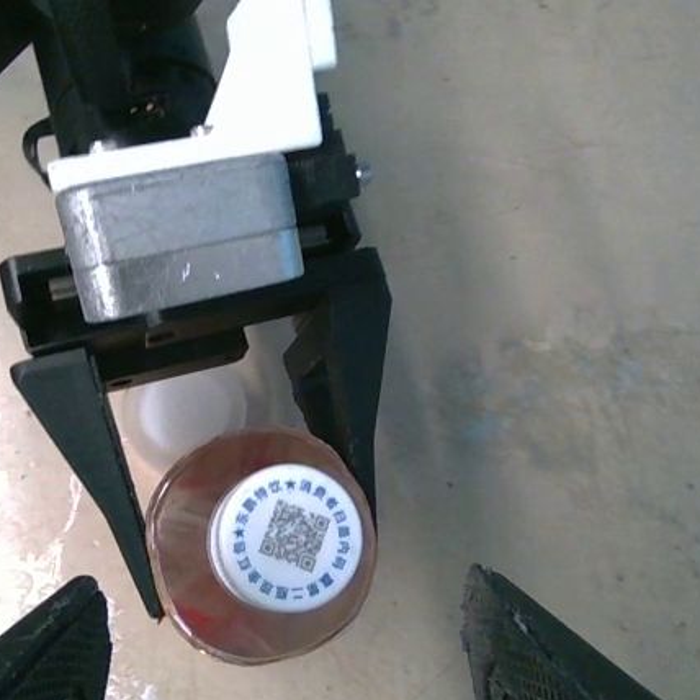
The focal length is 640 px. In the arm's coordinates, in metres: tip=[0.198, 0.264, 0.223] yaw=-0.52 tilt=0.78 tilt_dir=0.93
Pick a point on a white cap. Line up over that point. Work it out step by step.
White cap: at (285, 535)
Spot straight below the gripper: (270, 600)
Gap right in the picture ≈ 0.003 m
Gap up in the picture ≈ 0.012 m
Picture right, in the arm's axes = (cos(yaw), sin(yaw)) = (cos(-0.52), sin(-0.52)) = (0.868, -0.497)
Picture up, in the arm's axes = (-sin(yaw), cos(yaw)) = (0.497, 0.868)
Move = gap right · picture right + gap up · picture up = 0.003 · (0.868, -0.497) + 0.012 · (0.497, 0.868) = (0.009, 0.009) m
Goal = tip + move = (0.198, 0.264) + (0.009, 0.009) = (0.207, 0.273) m
Length of the move = √(0.009² + 0.009²) = 0.013 m
Lined up already (within 0.02 m)? 0.013 < 0.02, so yes
